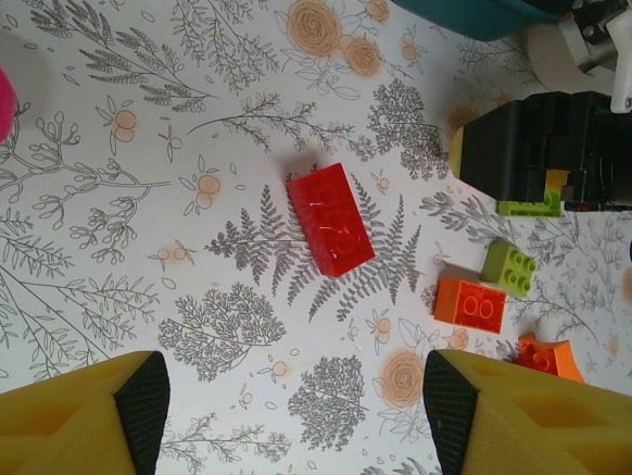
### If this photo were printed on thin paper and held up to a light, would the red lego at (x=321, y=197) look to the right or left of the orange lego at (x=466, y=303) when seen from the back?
right

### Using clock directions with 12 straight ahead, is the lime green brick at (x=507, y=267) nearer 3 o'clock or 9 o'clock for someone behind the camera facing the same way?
3 o'clock

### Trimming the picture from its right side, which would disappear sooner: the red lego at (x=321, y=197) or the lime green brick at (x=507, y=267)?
the lime green brick

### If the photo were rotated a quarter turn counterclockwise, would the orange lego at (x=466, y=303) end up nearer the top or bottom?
top

